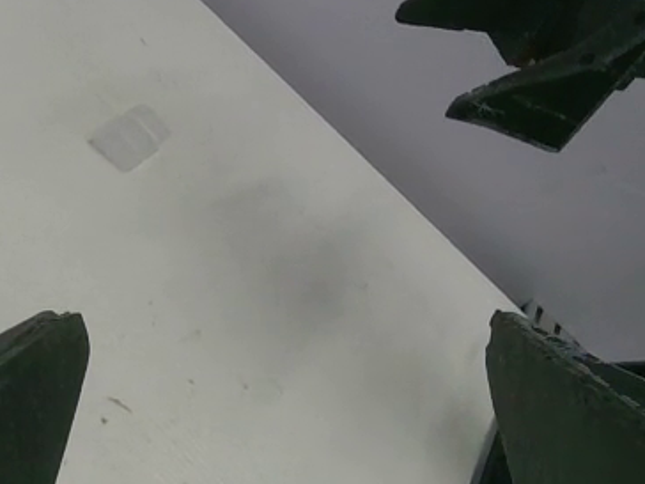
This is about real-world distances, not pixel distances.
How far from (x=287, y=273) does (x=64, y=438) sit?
1.496 ft

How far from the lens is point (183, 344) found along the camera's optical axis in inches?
18.59

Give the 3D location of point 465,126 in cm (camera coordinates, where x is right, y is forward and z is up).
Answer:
(16.3, 80.9, 13.2)

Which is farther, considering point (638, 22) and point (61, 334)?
point (638, 22)

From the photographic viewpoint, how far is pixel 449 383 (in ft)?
2.083

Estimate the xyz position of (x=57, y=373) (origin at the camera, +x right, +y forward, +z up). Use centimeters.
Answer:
(-5.1, 13.0, -2.5)

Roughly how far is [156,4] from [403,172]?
347mm

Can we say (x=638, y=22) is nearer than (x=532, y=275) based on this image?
Yes

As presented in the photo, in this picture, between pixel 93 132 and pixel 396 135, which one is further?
pixel 396 135

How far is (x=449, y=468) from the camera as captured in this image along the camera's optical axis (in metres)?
0.559

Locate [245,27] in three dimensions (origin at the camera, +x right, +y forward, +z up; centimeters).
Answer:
(-9.7, 86.3, 26.8)

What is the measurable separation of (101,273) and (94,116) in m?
0.169

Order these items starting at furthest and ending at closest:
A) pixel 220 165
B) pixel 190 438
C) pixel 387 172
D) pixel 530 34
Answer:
pixel 387 172
pixel 220 165
pixel 530 34
pixel 190 438

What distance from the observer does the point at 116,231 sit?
1.643ft

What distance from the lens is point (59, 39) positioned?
1.997 feet

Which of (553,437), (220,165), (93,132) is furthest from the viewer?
(220,165)

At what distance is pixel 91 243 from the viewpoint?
18.85 inches

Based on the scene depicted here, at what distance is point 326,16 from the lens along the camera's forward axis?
821 millimetres

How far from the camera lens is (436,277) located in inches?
29.36

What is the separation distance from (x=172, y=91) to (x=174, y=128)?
0.187 feet

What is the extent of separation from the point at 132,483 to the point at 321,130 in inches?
19.80

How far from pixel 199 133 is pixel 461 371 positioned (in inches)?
13.07

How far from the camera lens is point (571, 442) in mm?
106
